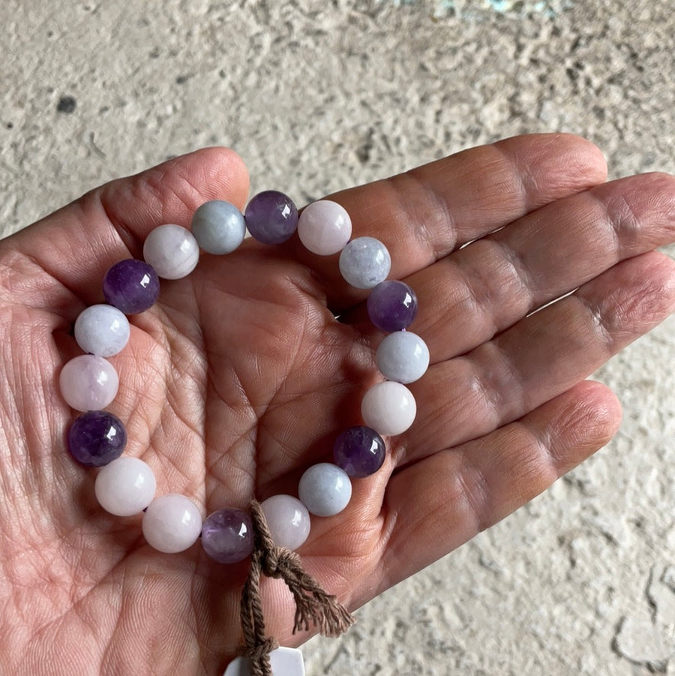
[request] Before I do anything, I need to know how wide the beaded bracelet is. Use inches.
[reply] 3 inches
